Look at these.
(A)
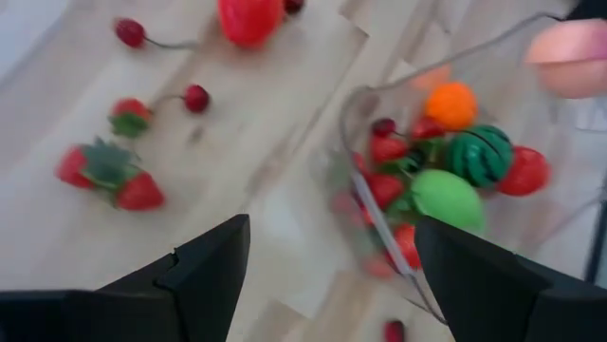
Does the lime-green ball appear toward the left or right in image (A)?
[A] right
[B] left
[A] right

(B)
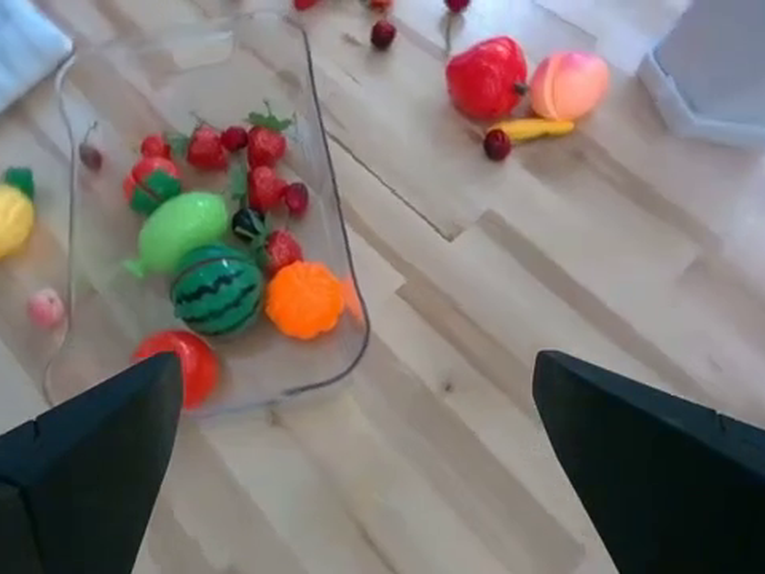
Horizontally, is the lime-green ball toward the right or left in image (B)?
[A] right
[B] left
[B] left

